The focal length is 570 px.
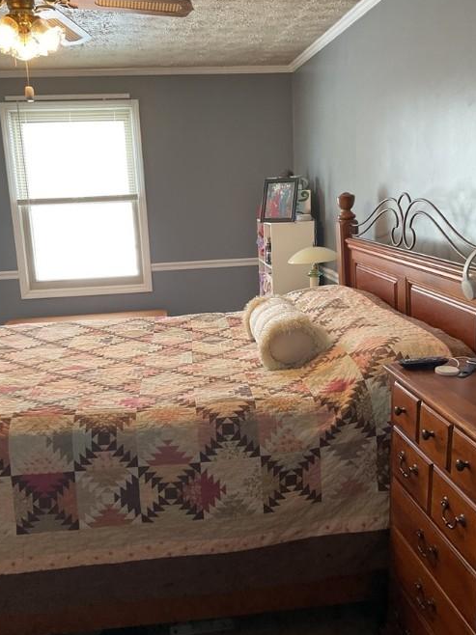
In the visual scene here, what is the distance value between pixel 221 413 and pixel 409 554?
0.68 metres

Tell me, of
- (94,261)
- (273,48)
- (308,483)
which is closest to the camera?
(308,483)

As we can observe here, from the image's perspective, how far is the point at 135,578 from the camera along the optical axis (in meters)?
1.75

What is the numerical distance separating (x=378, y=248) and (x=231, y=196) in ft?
7.90

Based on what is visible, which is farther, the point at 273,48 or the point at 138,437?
the point at 273,48

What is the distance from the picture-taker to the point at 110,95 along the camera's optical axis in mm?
4573

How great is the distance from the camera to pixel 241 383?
208 cm

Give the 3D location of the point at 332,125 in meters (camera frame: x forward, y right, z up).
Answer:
(3.80, 0.64, 1.29)

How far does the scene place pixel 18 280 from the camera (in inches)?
189

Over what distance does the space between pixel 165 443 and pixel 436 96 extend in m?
1.81

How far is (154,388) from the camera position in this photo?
2078 mm

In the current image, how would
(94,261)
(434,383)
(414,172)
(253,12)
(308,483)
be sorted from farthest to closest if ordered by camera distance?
1. (94,261)
2. (253,12)
3. (414,172)
4. (308,483)
5. (434,383)

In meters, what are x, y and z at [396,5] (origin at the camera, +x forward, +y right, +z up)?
(2.72, 0.76, 1.50)

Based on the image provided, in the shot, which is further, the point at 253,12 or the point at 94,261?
the point at 94,261

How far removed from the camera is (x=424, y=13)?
8.04 feet

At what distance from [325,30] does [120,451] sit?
120 inches

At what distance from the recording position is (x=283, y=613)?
2.05 m

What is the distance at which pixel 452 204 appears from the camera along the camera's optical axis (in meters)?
2.32

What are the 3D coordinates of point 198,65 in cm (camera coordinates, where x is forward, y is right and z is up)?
(454, -32, 204)

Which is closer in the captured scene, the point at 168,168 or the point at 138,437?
the point at 138,437

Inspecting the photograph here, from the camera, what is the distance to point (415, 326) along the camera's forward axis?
6.62 ft

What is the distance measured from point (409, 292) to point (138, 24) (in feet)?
7.55

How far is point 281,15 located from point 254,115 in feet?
4.97
